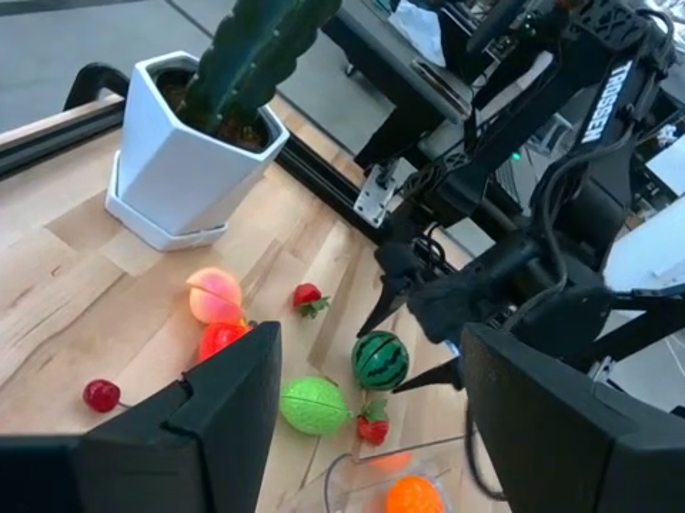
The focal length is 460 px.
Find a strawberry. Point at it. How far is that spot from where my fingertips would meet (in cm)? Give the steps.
Where the fingertips would meet: pixel (373, 342), depth ≈ 11.0 cm
Strawberry: pixel (373, 422), depth ≈ 45.4 cm
Ahead = object depth - fingertip depth = 45.4 - 11.0 = 34.4 cm
Right of the fingertips ≈ 3.2 cm
Down from the fingertips ≈ 13.9 cm
Total distance = √(ahead² + right² + down²) = √(34.4² + 3.2² + 13.9²) = 37.2 cm
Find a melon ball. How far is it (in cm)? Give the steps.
Position in the image: (313, 403)
Edges: (316, 378), (316, 433)
Apparent span = 433 - 378 = 55 px
Actual span ≈ 4.7 cm
Distance from the camera = focal length · actual span / apparent span = 460 · 4.7 / 55 = 39.3 cm
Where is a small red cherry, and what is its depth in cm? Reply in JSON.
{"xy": [100, 392], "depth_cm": 31.8}
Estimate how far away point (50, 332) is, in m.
0.342
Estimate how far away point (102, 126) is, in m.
0.490
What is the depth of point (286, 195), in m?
0.645
